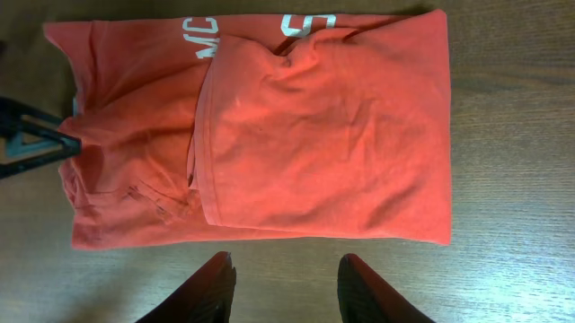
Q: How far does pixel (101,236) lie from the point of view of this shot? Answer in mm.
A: It's roughly 350 millimetres from the lens.
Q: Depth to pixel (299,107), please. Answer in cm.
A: Around 27.1 centimetres.
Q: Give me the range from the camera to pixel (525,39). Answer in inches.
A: The camera is 9.5 inches from pixel (525,39).
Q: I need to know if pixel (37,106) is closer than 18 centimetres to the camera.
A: Nope.
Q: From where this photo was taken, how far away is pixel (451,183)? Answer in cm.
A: I'd say 26.3 centimetres.
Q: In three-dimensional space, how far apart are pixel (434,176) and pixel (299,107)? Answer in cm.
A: They're about 13.2 centimetres apart.
